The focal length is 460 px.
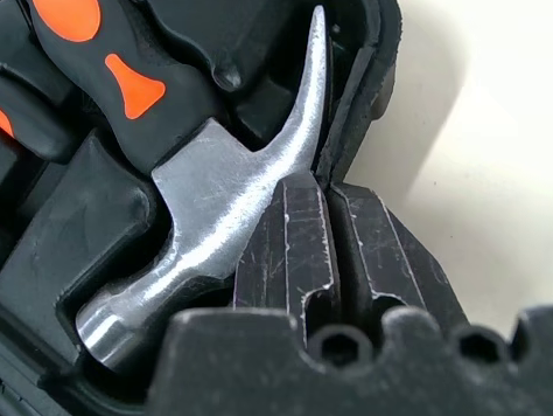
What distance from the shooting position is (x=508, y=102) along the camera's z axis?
120 millimetres

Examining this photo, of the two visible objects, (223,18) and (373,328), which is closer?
(373,328)

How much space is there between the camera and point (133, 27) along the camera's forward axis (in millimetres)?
131

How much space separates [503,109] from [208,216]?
0.268ft

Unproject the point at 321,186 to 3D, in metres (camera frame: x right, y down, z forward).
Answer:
(0.010, -0.005, 0.099)

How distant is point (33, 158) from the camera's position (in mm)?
138

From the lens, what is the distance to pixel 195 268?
0.109 metres

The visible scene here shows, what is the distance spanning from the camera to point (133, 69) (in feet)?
0.417

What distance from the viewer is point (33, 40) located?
0.470 feet

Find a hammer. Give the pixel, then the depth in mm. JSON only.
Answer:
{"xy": [235, 192], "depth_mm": 106}

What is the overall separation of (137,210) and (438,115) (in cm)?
8.3

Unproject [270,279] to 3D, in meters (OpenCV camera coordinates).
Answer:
(-0.001, 0.010, 0.066)

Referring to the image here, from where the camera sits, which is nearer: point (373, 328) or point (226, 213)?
point (373, 328)

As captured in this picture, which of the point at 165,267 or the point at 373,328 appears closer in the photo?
the point at 373,328

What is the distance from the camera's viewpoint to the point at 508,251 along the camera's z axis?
11.2 cm

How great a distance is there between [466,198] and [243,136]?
0.059 m

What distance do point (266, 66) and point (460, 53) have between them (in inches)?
2.16

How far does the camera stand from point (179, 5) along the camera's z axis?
0.433 feet
